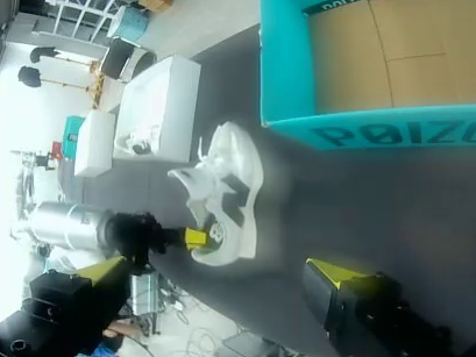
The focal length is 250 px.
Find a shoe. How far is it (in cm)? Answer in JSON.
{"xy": [222, 185], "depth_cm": 44.9}
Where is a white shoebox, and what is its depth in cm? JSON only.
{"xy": [148, 109], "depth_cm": 73.8}
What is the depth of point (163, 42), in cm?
268.3
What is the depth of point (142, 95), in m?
0.77
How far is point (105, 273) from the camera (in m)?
0.10
